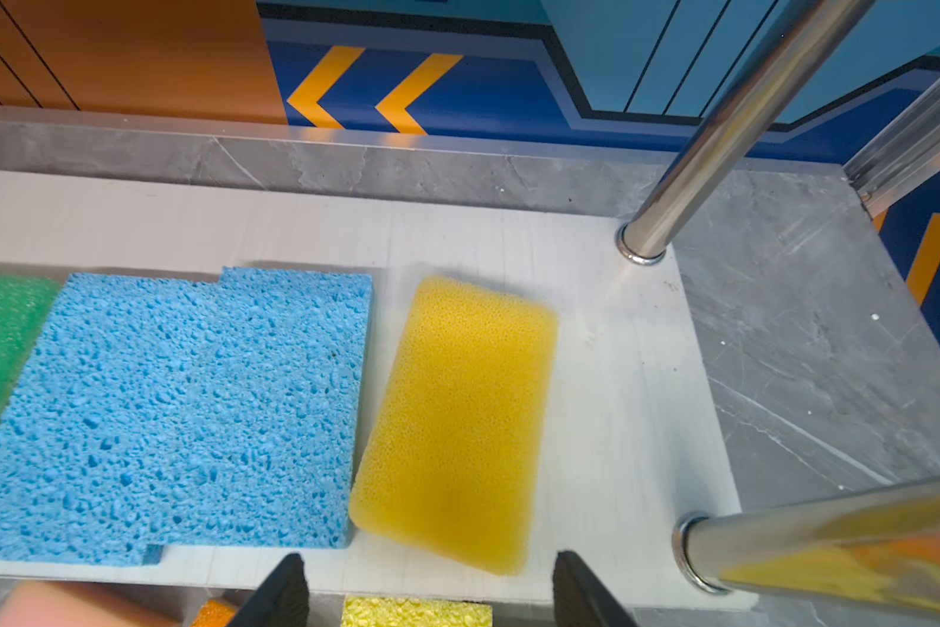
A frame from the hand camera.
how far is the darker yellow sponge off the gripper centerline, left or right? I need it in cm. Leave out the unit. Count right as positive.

1.4

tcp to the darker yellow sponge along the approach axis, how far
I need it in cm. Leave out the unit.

7.5

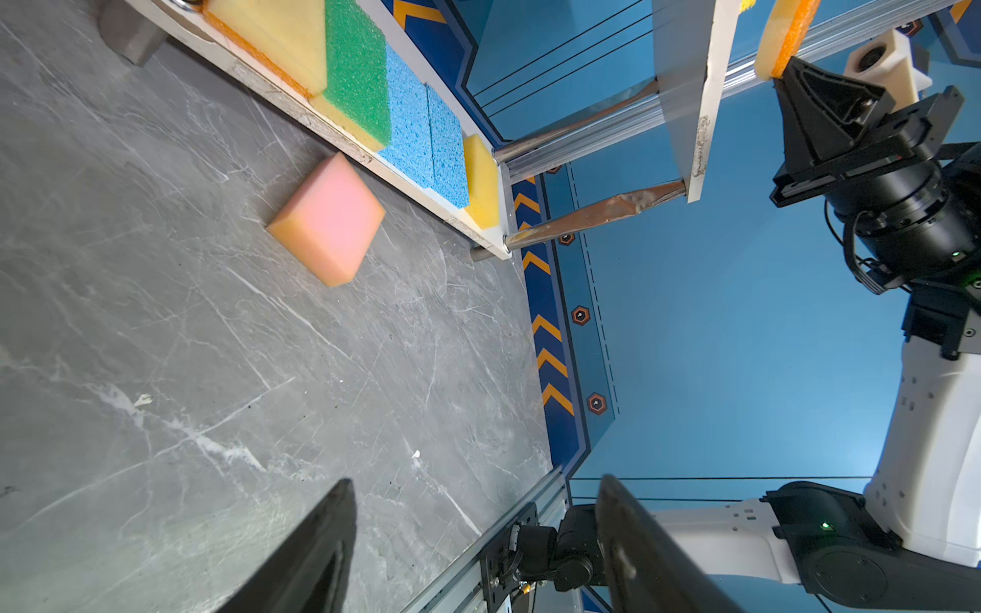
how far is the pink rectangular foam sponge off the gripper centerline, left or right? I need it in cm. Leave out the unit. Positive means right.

-12.4

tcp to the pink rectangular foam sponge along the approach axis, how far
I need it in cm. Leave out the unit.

23.8

